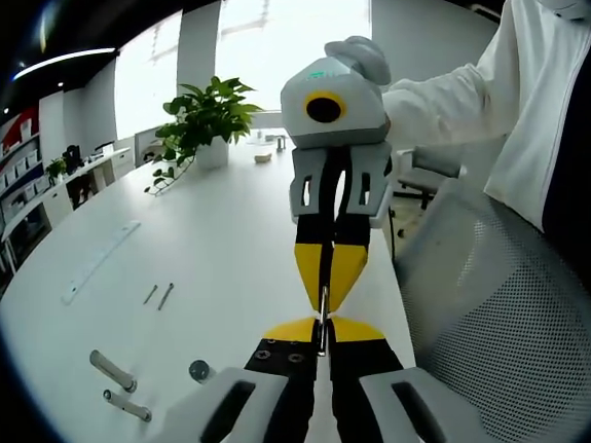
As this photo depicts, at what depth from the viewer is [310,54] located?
6.072 feet

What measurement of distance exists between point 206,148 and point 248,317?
67.6 centimetres

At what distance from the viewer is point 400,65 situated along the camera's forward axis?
1.660 metres

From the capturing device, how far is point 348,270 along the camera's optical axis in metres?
0.135

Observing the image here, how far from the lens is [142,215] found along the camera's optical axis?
0.494 m

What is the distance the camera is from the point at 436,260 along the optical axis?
0.248 meters

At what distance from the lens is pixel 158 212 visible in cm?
50.5

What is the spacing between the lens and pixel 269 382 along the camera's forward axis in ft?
0.176

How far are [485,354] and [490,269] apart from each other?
96 millimetres

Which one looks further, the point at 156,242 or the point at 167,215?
the point at 167,215

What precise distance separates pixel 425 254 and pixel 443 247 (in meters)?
0.033

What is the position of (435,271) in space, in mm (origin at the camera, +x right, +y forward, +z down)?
(186, 244, 69)

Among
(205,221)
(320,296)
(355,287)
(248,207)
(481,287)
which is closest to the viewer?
(320,296)

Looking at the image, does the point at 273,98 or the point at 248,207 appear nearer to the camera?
the point at 248,207

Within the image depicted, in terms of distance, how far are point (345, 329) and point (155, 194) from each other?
72.8 cm

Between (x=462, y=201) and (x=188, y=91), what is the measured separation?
9.986ft

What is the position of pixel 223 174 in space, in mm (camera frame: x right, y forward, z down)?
(-258, 736, -167)

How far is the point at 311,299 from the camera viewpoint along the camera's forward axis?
0.141 m

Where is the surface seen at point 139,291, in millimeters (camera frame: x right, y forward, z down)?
(-257, 273, 110)

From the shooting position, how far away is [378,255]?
0.339 metres

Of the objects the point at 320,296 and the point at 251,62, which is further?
the point at 251,62

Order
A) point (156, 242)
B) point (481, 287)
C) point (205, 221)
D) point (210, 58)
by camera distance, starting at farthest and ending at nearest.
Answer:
point (210, 58), point (205, 221), point (156, 242), point (481, 287)

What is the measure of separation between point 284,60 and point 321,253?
252.9cm
